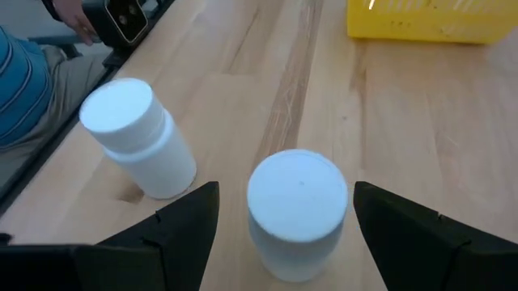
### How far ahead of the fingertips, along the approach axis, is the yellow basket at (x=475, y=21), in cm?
Something like 14.0 centimetres.

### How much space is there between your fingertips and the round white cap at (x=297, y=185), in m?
0.016 metres in a straight line.

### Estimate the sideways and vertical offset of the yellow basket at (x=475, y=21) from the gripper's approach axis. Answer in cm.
It's 16.5 centimetres right and 7.7 centimetres up.

